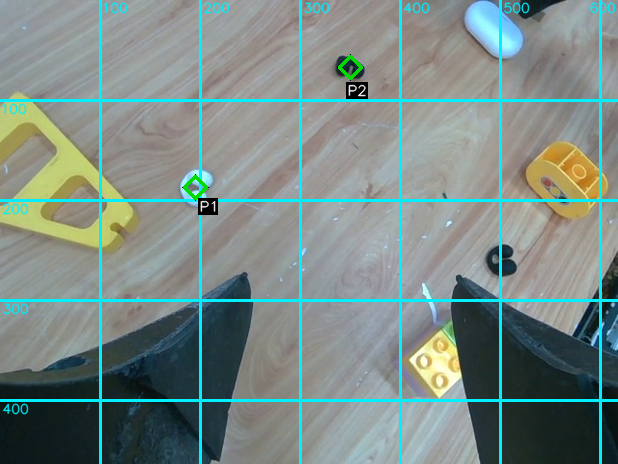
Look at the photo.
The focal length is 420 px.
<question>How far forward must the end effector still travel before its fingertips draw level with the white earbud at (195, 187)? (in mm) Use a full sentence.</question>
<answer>Along the gripper's pointing direction, the white earbud at (195, 187) lies ahead of the fingertips by 147 mm.</answer>
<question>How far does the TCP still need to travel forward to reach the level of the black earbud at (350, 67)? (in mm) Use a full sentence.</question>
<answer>Along where the gripper points, the separation between its tips and the black earbud at (350, 67) is 272 mm.</answer>
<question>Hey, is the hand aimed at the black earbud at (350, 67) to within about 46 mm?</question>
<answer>no</answer>
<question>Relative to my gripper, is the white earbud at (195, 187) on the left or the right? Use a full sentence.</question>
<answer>To reach the white earbud at (195, 187), the hand has to go left.</answer>
